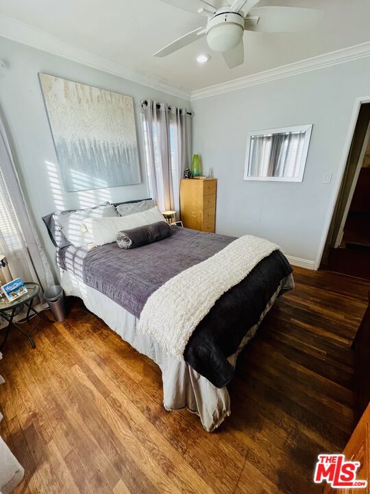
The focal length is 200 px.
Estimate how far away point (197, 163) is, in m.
3.547
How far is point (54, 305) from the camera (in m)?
2.031
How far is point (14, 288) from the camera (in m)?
1.721
